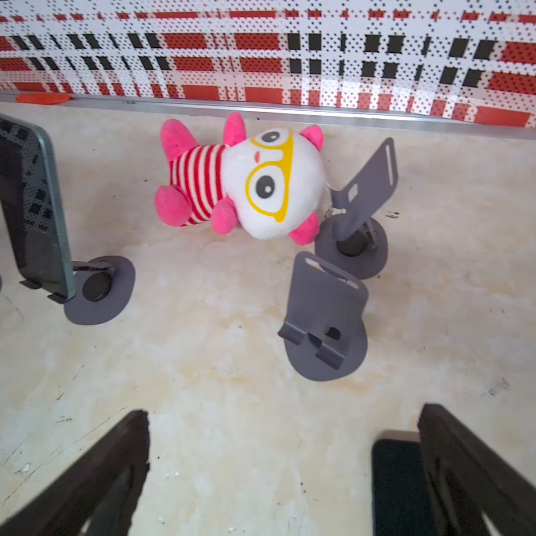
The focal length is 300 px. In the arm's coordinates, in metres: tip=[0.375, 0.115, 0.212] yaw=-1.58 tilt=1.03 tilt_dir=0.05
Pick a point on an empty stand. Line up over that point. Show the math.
Empty stand: pixel (328, 315)
Spot straight below the gripper: (304, 450)
Offset right in the image ≈ 0.025 m
Offset up in the image ≈ 0.082 m
Image right, in the arm's axes = (cos(yaw), sin(yaw)) = (cos(-1.58), sin(-1.58)) = (-0.009, -1.000)
Image up, in the arm's axes = (-sin(yaw), cos(yaw)) = (1.000, -0.009)
Move = offset right × image right + offset up × image up = 0.025 × (-0.009, -1.000) + 0.082 × (1.000, -0.009) = (0.082, -0.026) m
Goal = tip + move = (0.375, 0.115) + (0.082, -0.026) = (0.457, 0.089) m
Distance to move = √(0.082² + (-0.026)²) = 0.086 m
Already lined up (within 0.02 m)? 0.086 ≥ 0.02, so no
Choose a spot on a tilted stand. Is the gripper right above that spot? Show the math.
Tilted stand: pixel (365, 186)
Spot straight below the gripper: (304, 450)
Offset right in the image ≈ 0.068 m
Offset up in the image ≈ 0.192 m
Image right, in the arm's axes = (cos(yaw), sin(yaw)) = (cos(-1.58), sin(-1.58)) = (-0.009, -1.000)
Image up, in the arm's axes = (-sin(yaw), cos(yaw)) = (1.000, -0.009)
Move = offset right × image right + offset up × image up = 0.068 × (-0.009, -1.000) + 0.192 × (1.000, -0.009) = (0.191, -0.070) m
Goal = tip + move = (0.375, 0.115) + (0.191, -0.070) = (0.566, 0.045) m
Distance to move = √(0.191² + (-0.070)²) = 0.203 m
Lined up (within 0.02 m)? 0.203 ≥ 0.02, so no
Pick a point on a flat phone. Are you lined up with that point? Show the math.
Flat phone: pixel (395, 478)
Spot straight below the gripper: (304, 450)
Offset right in the image ≈ 0.073 m
Offset up in the image ≈ -0.019 m
Image right, in the arm's axes = (cos(yaw), sin(yaw)) = (cos(-1.58), sin(-1.58)) = (-0.009, -1.000)
Image up, in the arm's axes = (-sin(yaw), cos(yaw)) = (1.000, -0.009)
Move = offset right × image right + offset up × image up = 0.073 × (-0.009, -1.000) + (-0.019) × (1.000, -0.009) = (-0.020, -0.073) m
Goal = tip + move = (0.375, 0.115) + (-0.020, -0.073) = (0.355, 0.042) m
Distance to move = √((-0.020)² + (-0.073)²) = 0.076 m
Lined up (within 0.02 m)? 0.076 ≥ 0.02, so no
